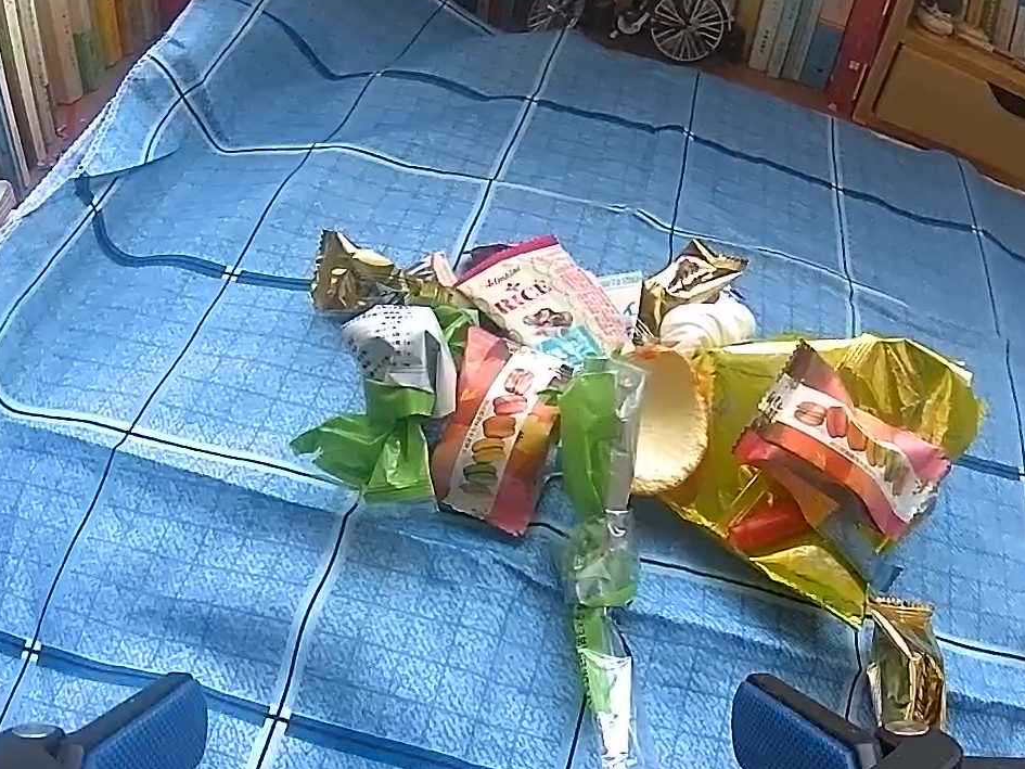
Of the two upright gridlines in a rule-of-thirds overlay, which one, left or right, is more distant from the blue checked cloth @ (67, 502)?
right

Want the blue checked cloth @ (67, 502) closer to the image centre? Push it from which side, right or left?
left

